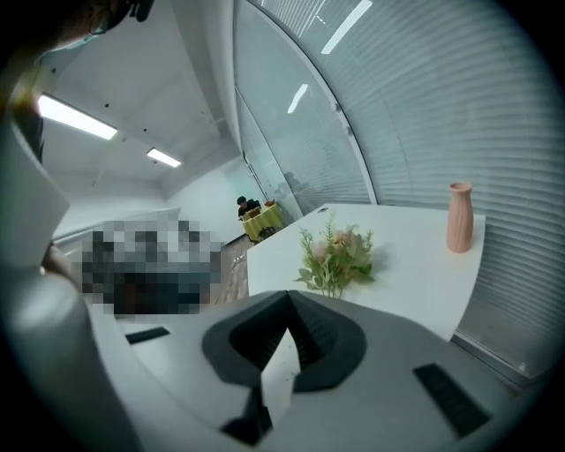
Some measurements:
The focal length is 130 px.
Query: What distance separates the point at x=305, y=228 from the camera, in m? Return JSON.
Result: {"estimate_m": 0.69}
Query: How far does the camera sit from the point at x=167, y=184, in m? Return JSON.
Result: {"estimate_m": 3.23}
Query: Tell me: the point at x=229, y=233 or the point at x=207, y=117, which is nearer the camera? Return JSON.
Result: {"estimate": "point at x=207, y=117"}
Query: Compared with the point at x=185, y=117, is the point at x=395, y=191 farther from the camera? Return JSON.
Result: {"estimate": false}
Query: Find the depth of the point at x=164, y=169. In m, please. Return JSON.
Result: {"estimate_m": 2.84}
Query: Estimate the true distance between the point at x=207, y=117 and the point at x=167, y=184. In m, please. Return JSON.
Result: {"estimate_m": 2.35}
